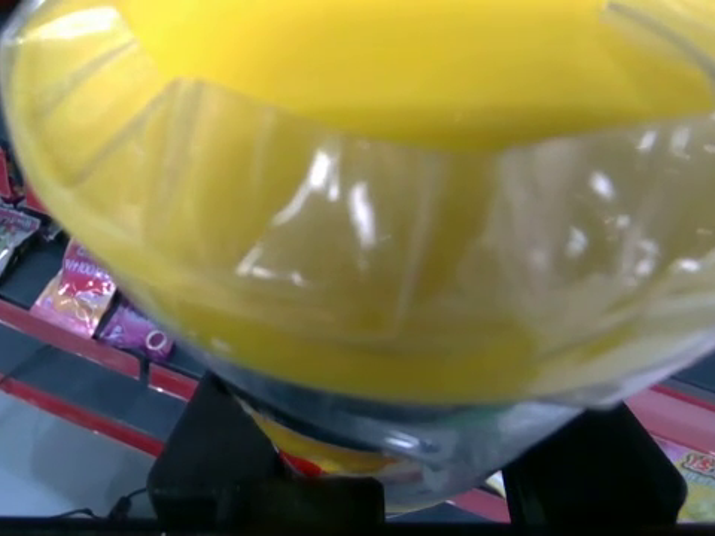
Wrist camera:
> What is the distance between the camera and the point at (8, 166)? No need to be exact.
About 39 cm.
> Report the depth value at the point at (121, 478). No need to be exact.
About 105 cm.
> How far is the point at (46, 234) located from the point at (133, 392)? No need to be exact.
About 43 cm.
> Between the point at (681, 416) and the point at (46, 234), which is at greater depth?
The point at (46, 234).
> Find the depth of the point at (119, 410). No need to be exact.
About 106 cm.
> Tell me the distance from the viewpoint to the point at (133, 392). No need to be exact.
About 108 cm.
